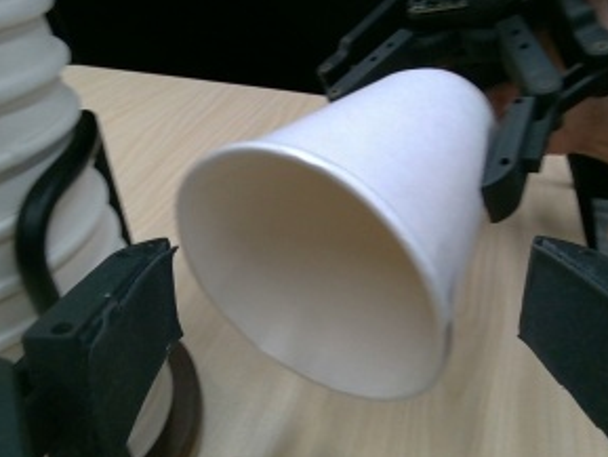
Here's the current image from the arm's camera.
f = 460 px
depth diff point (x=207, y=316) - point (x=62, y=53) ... 12.9 centimetres
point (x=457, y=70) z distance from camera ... 21.4 centimetres
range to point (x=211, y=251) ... 14.5 centimetres
